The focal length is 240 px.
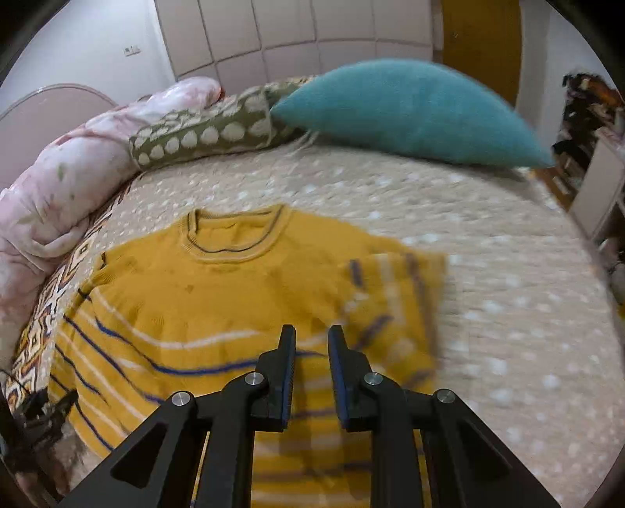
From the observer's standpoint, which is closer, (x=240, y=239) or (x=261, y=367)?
(x=261, y=367)

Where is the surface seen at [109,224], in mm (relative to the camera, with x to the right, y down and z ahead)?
(-407, -90, 358)

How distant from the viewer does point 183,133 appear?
36.7 cm

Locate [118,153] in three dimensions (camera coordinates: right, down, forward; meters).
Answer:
(-0.465, -0.282, 0.396)

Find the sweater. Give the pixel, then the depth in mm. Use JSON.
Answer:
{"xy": [219, 313], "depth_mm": 168}

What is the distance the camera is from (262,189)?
0.313 metres

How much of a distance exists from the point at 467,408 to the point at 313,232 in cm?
19.0

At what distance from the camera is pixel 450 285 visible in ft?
0.617

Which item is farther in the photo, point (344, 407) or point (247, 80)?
point (247, 80)

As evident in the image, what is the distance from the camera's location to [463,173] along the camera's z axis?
0.832 feet

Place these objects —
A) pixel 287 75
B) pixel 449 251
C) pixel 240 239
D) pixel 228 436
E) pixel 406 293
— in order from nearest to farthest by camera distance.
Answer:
pixel 228 436 → pixel 406 293 → pixel 449 251 → pixel 240 239 → pixel 287 75

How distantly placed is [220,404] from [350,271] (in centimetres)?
12.7

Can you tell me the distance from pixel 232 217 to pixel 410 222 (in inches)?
7.98

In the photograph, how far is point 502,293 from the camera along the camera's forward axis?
6.77 inches

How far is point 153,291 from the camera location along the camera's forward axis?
19.6cm

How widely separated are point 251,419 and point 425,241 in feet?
0.723

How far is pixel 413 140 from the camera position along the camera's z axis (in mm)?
268

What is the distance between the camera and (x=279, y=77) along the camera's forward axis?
4.730 feet
